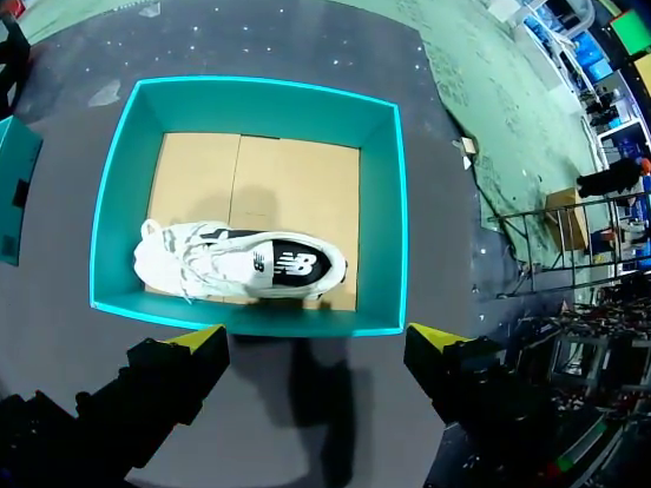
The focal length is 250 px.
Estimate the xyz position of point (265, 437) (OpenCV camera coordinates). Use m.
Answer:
(-0.103, 0.350, 0.340)

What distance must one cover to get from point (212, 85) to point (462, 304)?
60.0 centimetres

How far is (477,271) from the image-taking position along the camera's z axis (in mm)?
1473

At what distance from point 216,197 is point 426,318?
0.433 metres

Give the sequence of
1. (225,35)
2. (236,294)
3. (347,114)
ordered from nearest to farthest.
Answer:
1. (236,294)
2. (347,114)
3. (225,35)

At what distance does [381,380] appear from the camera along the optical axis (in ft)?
1.329

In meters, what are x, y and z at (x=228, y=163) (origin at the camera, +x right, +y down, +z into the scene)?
(-0.157, -0.131, 0.370)

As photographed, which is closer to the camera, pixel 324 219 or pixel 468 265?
pixel 324 219

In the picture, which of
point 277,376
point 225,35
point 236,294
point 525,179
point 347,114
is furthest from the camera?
point 525,179

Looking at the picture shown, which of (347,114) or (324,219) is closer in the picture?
(347,114)

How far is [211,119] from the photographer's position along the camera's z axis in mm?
328

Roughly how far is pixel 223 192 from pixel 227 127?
110 mm

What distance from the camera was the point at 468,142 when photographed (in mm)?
1506

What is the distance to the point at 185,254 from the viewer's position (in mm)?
271

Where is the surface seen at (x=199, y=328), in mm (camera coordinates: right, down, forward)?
(-123, 84, 215)

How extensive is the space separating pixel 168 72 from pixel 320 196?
16.79 inches

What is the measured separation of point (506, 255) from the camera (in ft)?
5.183

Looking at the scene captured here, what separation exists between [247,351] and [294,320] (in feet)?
0.435

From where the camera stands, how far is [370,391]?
39.8cm

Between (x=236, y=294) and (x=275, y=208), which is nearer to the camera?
(x=236, y=294)

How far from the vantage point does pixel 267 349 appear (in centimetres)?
36.1

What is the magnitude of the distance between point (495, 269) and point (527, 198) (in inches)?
35.97

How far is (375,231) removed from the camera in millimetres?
358
